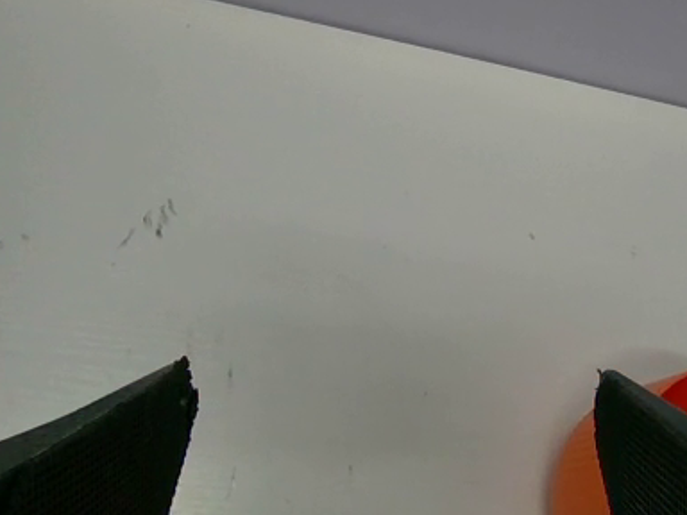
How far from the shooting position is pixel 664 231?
50.4 cm

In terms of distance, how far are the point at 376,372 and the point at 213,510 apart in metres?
0.118

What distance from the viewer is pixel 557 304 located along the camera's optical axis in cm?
46.0

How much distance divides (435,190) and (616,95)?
0.627ft

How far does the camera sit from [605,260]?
0.483m

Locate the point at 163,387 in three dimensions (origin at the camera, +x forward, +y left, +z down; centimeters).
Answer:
(13.6, 3.4, 2.5)

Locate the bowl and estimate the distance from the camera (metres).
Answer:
[582,508], 0.343 metres

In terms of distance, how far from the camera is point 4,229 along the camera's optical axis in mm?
408

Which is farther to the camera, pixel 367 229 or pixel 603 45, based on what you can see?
pixel 603 45

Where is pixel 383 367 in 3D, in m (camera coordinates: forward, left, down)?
(0.418, -0.025, 0.066)

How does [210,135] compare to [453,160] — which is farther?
[453,160]

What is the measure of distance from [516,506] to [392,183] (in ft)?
0.724

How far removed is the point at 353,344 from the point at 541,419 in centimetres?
12.7

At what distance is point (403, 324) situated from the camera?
0.432 m

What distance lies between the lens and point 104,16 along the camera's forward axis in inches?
18.82

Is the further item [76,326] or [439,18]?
[439,18]

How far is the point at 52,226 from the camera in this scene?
0.414 m

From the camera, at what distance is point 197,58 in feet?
1.575
